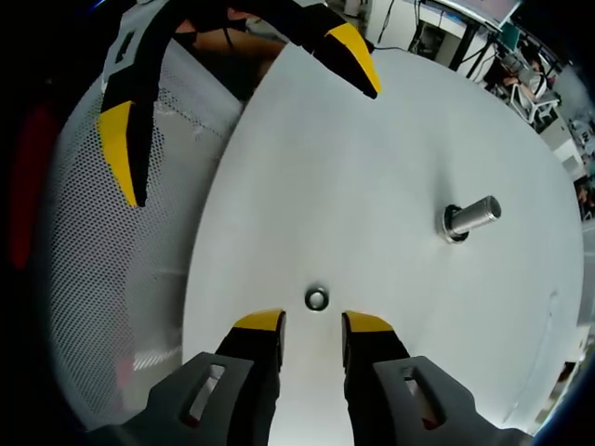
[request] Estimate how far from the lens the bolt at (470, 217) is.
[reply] 0.111 m
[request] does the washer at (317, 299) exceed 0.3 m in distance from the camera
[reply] no
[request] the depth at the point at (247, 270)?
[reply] 0.154 m
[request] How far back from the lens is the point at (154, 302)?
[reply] 0.165 m
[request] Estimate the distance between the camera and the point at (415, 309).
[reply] 0.138 m
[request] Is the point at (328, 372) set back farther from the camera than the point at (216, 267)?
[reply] no
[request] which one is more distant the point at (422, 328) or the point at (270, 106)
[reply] the point at (270, 106)
